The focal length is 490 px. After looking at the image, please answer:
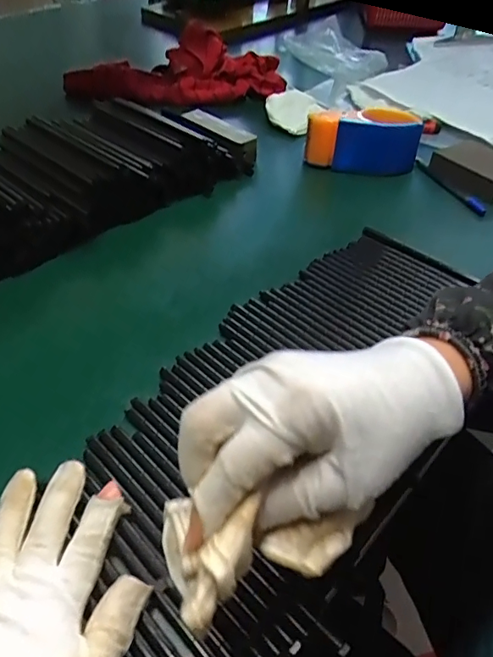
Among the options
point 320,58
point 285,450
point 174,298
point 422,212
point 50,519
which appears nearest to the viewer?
point 285,450

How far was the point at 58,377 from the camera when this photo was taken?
37.6 centimetres

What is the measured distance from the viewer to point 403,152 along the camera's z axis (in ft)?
2.166

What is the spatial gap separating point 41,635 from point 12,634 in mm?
12

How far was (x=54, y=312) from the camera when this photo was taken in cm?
43.1

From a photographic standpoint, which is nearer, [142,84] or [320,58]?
[142,84]

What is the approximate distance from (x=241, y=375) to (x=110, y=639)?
13.7 cm

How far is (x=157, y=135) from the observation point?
1.871 ft

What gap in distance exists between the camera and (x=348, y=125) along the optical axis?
2.003 feet

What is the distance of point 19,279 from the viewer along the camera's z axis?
1.524ft

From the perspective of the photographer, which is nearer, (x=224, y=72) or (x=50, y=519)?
(x=50, y=519)

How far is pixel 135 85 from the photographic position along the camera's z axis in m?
0.768

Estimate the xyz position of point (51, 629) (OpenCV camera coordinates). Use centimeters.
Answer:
(-8.8, 13.5, 21.9)

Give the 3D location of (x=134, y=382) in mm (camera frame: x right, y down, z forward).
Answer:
(-84, 40, 365)

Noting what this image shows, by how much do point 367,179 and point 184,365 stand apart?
385 millimetres

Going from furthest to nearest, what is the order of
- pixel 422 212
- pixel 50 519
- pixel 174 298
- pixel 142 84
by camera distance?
pixel 142 84
pixel 422 212
pixel 174 298
pixel 50 519

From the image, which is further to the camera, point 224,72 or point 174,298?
point 224,72

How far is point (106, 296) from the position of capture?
450 millimetres

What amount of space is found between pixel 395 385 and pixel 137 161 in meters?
0.431

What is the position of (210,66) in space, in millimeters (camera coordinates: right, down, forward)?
(-56, -411, 764)

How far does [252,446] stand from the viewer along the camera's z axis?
0.616ft

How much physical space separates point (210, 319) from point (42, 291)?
16.5cm

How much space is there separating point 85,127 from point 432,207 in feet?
1.469
